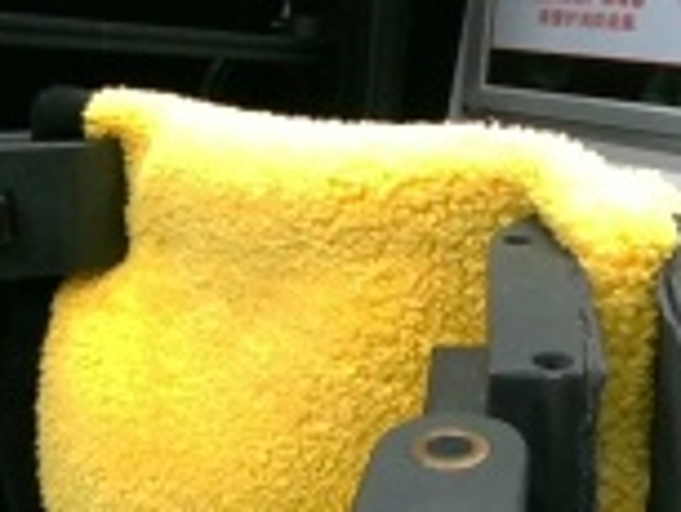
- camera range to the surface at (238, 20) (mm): 1557
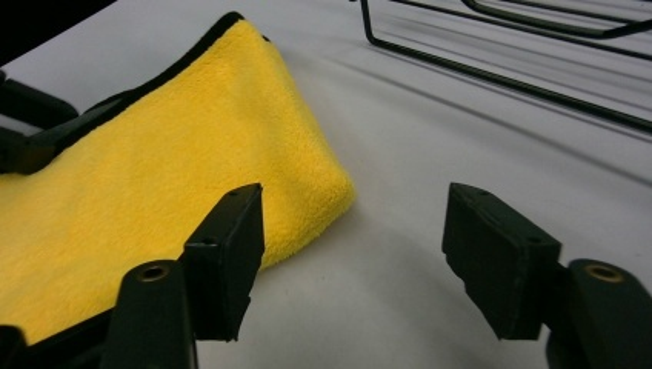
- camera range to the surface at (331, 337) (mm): 123
